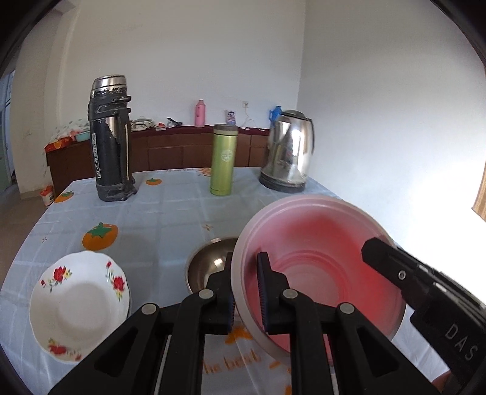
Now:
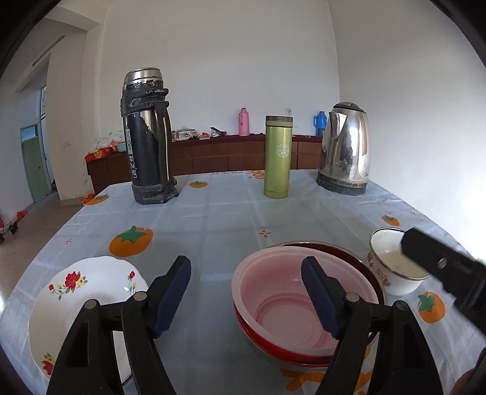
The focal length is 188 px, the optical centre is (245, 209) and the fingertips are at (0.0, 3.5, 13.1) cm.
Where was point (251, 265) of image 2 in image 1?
[196, 253]
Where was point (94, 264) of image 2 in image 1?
[76, 258]
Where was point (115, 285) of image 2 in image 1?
[97, 274]
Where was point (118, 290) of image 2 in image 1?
[99, 277]
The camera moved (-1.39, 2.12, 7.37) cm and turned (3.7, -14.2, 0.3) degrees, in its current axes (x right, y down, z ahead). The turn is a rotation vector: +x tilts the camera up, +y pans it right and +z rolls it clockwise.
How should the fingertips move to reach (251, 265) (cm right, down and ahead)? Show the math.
Same point in image 1: (196, 253)
Lens distortion: too large to triangulate
Depth by eye ≈ 14.9 cm
Right of the camera ≈ 0.5 cm
Down from the camera ≈ 4.6 cm
From the fingertips = (right, down, depth) - fingertips = (0.5, 4.6, 14.9) - (0.0, 3.5, 13.1) = (0.5, 1.1, 1.8) cm
Between the fingers? maybe
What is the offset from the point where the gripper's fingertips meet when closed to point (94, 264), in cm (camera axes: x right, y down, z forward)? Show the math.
Same point in image 1: (76, 258)
Lens distortion: too large to triangulate
Depth by eye ≈ 17.3 cm
Right of the camera ≈ -19.2 cm
Down from the camera ≈ 7.0 cm
From the fingertips = (right, down, depth) - fingertips = (-19.2, 7.0, 17.3) - (0.0, 3.5, 13.1) = (-19.2, 3.5, 4.2) cm
Between the fingers? no
